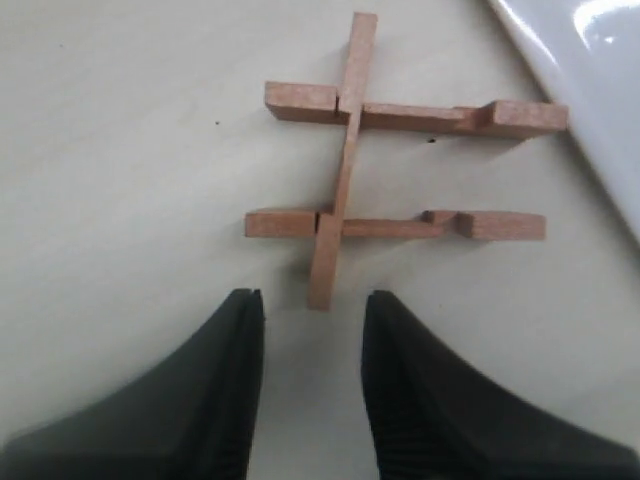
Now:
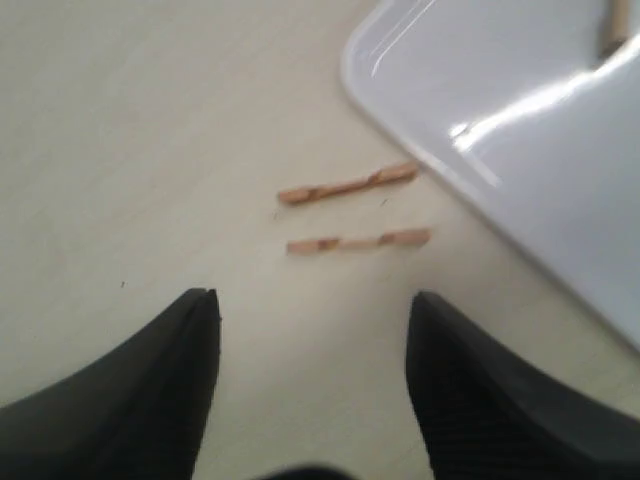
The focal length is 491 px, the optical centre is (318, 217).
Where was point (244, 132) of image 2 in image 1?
out of view
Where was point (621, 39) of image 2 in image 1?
out of view
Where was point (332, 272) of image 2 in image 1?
hidden
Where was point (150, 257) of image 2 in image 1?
out of view
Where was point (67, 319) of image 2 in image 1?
out of view
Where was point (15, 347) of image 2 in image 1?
out of view
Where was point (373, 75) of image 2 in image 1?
out of view
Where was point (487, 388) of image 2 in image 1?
on the gripper
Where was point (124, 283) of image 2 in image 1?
out of view
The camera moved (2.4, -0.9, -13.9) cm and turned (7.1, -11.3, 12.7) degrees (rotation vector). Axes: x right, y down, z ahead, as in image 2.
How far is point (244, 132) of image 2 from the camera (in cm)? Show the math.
In image 1: out of view, so can't triangulate
Estimated depth: about 29.9 cm
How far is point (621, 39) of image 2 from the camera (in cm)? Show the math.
In image 1: out of view, so can't triangulate
Estimated depth: about 25.2 cm
